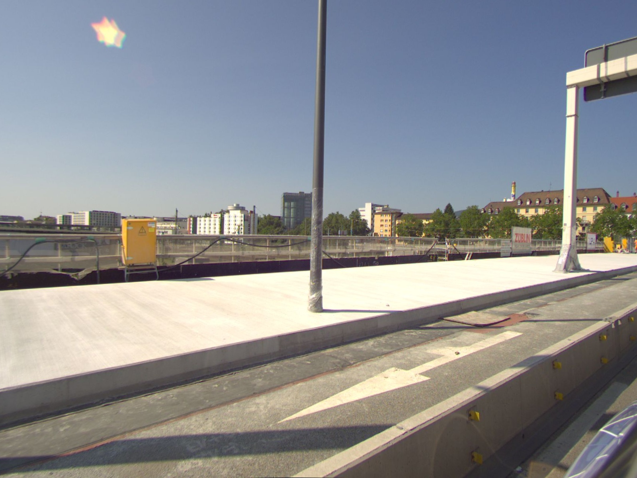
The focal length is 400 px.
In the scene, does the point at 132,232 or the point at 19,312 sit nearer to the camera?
the point at 19,312

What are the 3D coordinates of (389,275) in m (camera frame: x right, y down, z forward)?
(2.09, 1.05, 11.88)

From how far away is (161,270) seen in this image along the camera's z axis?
33.2ft

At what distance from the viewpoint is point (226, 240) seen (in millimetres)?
11432

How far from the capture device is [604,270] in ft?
54.4

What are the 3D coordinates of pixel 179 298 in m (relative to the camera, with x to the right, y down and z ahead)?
(-2.58, 1.06, 7.19)

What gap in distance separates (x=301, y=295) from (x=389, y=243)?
31.8ft

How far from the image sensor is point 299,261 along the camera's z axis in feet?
44.1

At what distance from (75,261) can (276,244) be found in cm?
577

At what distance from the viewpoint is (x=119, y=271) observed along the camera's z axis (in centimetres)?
936

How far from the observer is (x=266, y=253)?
492 inches

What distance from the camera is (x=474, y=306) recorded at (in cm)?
889

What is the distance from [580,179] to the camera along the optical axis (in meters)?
16.5

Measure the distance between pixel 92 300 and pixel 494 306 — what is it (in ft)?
27.6

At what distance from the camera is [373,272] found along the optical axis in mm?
12576

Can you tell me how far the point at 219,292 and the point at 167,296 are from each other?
1.06 m

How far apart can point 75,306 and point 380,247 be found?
1228 centimetres

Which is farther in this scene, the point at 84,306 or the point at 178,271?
the point at 178,271

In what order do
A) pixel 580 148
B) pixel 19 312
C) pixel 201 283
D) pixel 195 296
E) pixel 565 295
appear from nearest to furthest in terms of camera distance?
1. pixel 19 312
2. pixel 195 296
3. pixel 201 283
4. pixel 565 295
5. pixel 580 148

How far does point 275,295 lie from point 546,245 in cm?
2887

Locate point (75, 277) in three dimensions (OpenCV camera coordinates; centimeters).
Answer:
(-553, 85, 869)

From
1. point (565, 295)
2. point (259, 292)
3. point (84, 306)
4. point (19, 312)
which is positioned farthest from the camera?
point (565, 295)

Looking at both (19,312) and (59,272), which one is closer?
(19,312)
